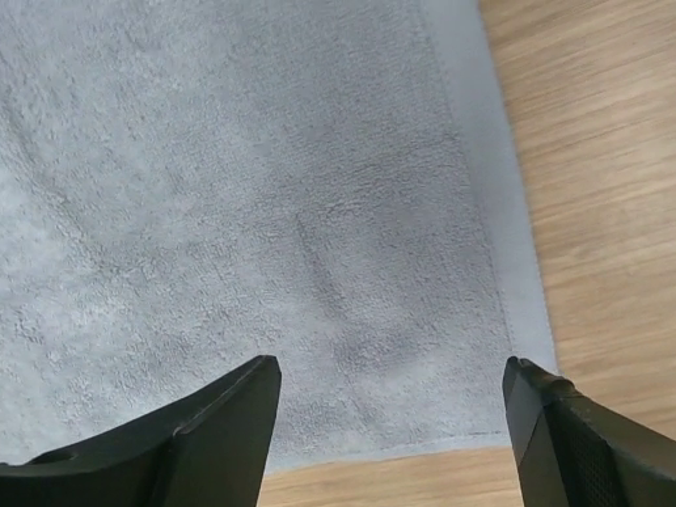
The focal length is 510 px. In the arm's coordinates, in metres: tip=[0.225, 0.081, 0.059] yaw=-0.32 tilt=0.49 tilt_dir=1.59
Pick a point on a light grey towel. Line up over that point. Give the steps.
Light grey towel: at (223, 178)
Going straight down, the gripper lands at: (414, 303)
Offset right in the picture: about -0.071 m
Offset up in the picture: about 0.045 m
Picture right, in the arm's axes = (cos(yaw), sin(yaw)) = (cos(-0.32), sin(-0.32)) = (0.949, -0.315)
Picture up, in the arm's axes = (-sin(yaw), cos(yaw)) = (0.315, 0.949)
Move = offset right * picture right + offset up * picture up = -0.071 * (0.949, -0.315) + 0.045 * (0.315, 0.949) = (-0.053, 0.065) m
Goal = tip + move = (0.225, 0.081) + (-0.053, 0.065) = (0.172, 0.146) m
Distance to move = sqrt((-0.053)^2 + 0.065^2) = 0.084 m
Lined up before the move (within 0.02 m)? 0.084 >= 0.02, so no
